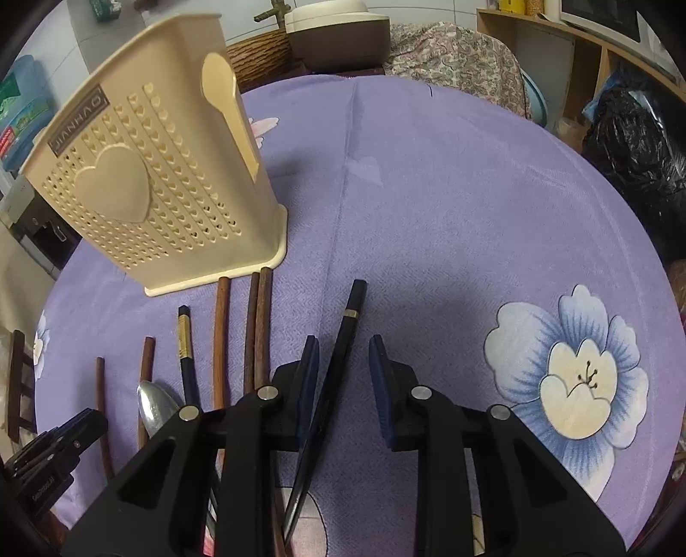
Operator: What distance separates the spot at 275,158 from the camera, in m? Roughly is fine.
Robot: 0.24 m.
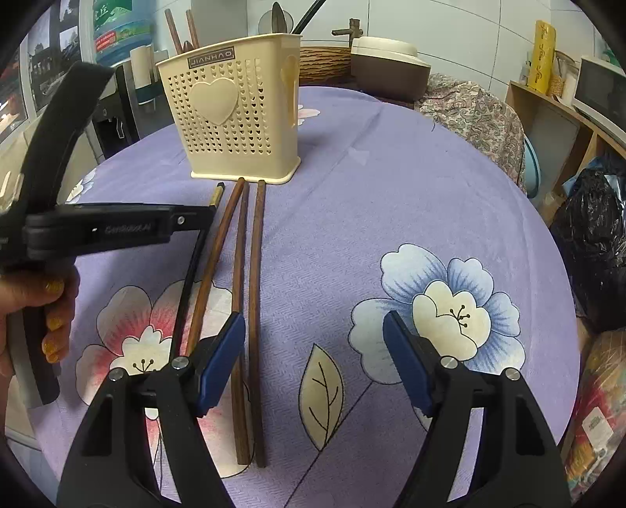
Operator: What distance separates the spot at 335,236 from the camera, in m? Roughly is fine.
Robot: 0.20 m.
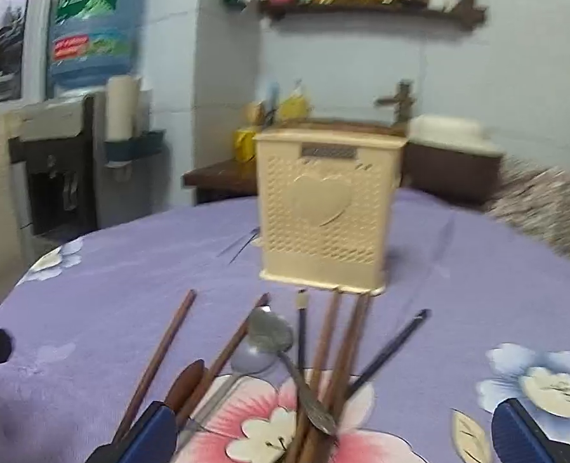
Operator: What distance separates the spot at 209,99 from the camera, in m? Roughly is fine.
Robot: 1.14 m.
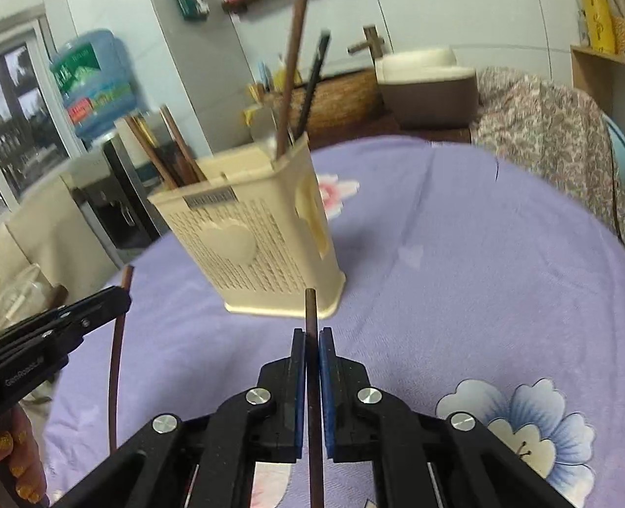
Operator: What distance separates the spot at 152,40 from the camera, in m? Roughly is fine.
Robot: 0.71 m.
